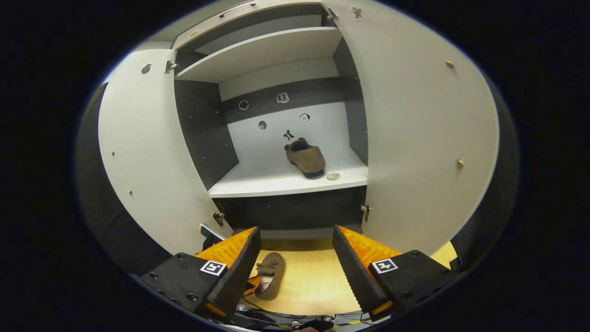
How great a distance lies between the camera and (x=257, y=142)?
60.4 cm

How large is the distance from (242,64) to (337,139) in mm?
501

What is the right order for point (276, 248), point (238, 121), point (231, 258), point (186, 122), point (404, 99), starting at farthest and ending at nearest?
point (238, 121), point (276, 248), point (186, 122), point (404, 99), point (231, 258)

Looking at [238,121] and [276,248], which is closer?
[276,248]

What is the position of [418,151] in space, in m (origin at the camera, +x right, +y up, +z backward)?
(0.152, 0.026, -0.132)

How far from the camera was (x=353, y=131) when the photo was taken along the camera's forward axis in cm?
46.9

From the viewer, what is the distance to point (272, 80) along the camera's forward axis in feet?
1.563

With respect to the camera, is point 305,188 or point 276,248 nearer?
point 305,188

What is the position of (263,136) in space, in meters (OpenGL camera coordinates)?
(-0.137, 0.156, -0.590)

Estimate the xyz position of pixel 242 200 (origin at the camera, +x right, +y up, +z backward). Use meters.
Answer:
(-0.234, -0.155, -0.599)

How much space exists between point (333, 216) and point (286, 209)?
0.190 metres

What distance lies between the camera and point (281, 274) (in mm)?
356

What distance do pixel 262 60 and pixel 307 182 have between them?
0.502 meters

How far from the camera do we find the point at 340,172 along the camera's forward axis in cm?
39.3

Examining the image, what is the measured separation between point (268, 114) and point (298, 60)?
11.57 inches

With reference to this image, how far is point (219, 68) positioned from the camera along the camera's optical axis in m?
0.327

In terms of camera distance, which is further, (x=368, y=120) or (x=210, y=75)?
(x=210, y=75)

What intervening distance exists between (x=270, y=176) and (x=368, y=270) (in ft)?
1.334

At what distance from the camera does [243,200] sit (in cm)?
60.3

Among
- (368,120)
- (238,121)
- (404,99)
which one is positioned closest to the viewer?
(404,99)

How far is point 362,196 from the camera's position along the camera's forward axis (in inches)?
14.73

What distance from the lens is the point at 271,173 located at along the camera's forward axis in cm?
46.8

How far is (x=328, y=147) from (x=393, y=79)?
456 mm
